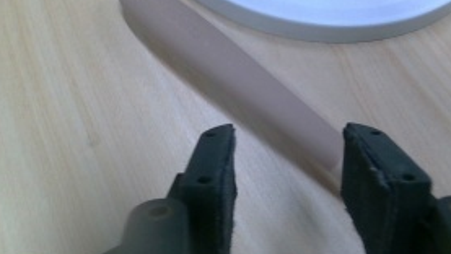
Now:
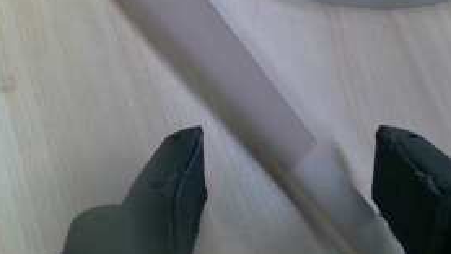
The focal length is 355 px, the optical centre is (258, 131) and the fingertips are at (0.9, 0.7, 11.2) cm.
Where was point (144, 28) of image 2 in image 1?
[193, 82]
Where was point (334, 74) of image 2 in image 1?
[349, 94]
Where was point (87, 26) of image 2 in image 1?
[149, 88]
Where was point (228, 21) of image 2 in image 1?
[260, 64]
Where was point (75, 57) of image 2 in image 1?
[143, 112]
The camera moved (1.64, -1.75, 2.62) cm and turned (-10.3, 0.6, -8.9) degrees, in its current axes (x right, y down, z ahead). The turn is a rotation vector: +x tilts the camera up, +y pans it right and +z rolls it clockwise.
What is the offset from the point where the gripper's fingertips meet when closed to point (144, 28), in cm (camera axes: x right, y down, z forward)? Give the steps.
Match in image 1: (193, 82)
Lens distortion: small
Without the rotation = (193, 82) rotated by (10.3, -0.6, 8.9) degrees = (200, 4)
Disparity in x = 200 − 144 = 56 px
Pixels from centre = 200 − 258 = -58 px
Depth = (focal length × move right − pixels from centre × move ahead) / disparity = (355 × 1.64 − (-58) × 2.62) / 56 = (582.2 − (-151.96)) / 56 = 734.16 / 56 = 13.1 cm
Right of the camera = (x − centre x) × depth / focal length = (144 − 258) × 13.1 / 355 = -4.2 cm
Down from the camera = (y − centre y) × depth / focal length = (28 − 131) × 13.1 / 355 = -3.8 cm
From the fingertips = (right, down, depth) − fingertips = (-4.2, -3.8, 13.1) − (0.9, 0.7, 11.2) = (-5.1, -4.5, 1.9) cm
If I closed now, would that point be between the fingertips? no
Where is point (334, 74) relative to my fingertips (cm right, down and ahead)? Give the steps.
Match in image 1: (349, 94)
Lens distortion: small
Without the rotation = (349, 94) rotated by (10.3, -0.6, 8.9) degrees = (358, 43)
Disparity in y = 43 − 74 = -31 px
Pixels from centre = 43 − 131 = -88 px
Depth = (focal length × move down − pixels from centre × move ahead) / disparity = (355 × (-1.75) − (-88) × 2.62) / (-31) = (-621.25 − (-230.56)) / (-31) = -390.69 / (-31) = 12.6 cm
Right of the camera = (x − centre x) × depth / focal length = (334 − 258) × 12.6 / 355 = 2.7 cm
Down from the camera = (y − centre y) × depth / focal length = (74 − 131) × 12.6 / 355 = -2.0 cm
From the fingertips = (right, down, depth) − fingertips = (2.7, -2.0, 12.6) − (0.9, 0.7, 11.2) = (1.8, -2.7, 1.4) cm
If I closed now, would that point be between the fingertips? no
